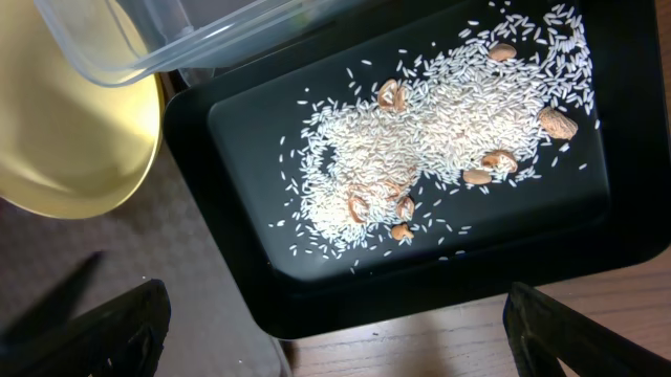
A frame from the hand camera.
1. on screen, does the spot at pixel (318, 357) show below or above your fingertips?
Below.
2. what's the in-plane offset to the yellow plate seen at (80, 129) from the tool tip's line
Left 19.7 cm, up 0.3 cm.
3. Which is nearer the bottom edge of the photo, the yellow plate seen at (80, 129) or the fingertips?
The fingertips.
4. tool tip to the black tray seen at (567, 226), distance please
Roughly 21.9 cm.
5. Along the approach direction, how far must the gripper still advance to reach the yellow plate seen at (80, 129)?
Roughly 18.3 cm.
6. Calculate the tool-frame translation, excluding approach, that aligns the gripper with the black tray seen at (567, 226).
Right 16.5 cm, down 5.3 cm.
